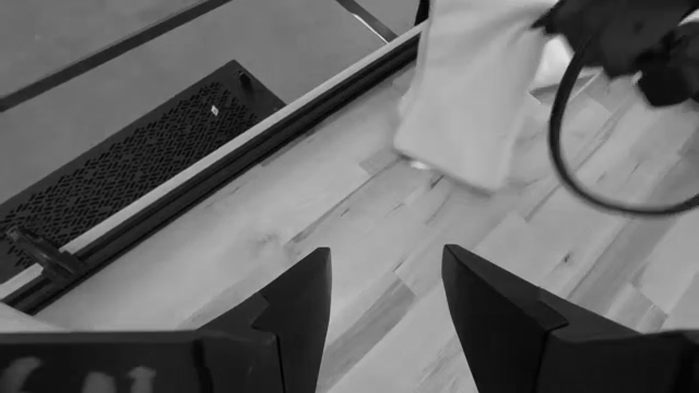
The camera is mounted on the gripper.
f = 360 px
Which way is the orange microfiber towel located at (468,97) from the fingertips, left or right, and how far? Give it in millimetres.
Right by 115 mm
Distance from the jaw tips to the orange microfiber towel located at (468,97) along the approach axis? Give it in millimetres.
305 mm
